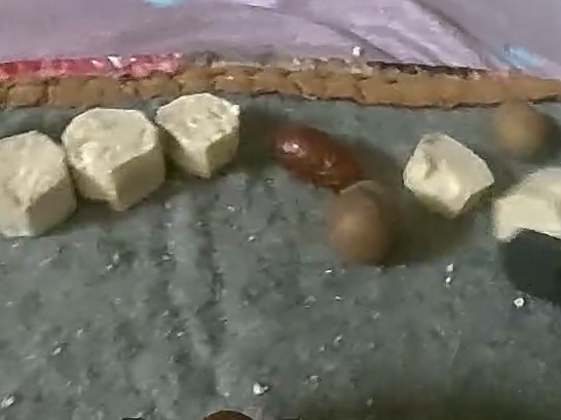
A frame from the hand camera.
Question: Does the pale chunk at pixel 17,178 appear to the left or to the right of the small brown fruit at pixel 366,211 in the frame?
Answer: left

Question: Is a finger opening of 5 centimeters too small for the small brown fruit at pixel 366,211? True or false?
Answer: false

